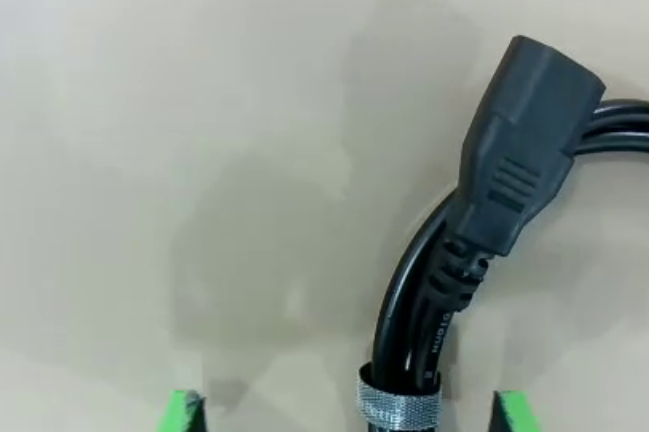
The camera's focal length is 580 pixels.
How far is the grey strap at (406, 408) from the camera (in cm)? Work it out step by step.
Physical size: about 2.1 cm
Endpoints: (357, 400), (439, 414)
Size in pixels = sqrt((439 - 357)^2 + (414 - 400)^2) = 83 px
Depth = focal length * physical size / size in pixels = 580 * 2.1 / 83 = 14.7 cm
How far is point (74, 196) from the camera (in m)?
0.15
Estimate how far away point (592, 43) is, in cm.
13.6
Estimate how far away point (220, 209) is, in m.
0.15
